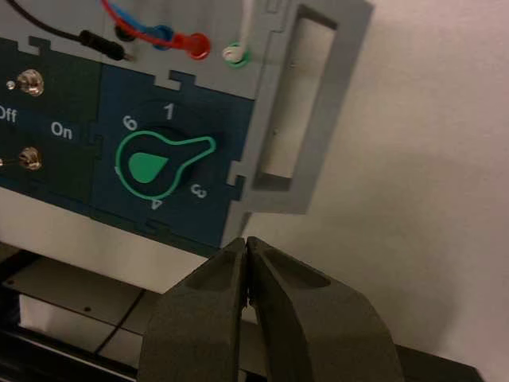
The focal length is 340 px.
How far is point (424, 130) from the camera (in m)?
0.254
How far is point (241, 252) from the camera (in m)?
0.119
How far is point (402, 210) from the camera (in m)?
0.276
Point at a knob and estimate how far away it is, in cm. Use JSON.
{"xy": [150, 167], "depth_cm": 19.7}
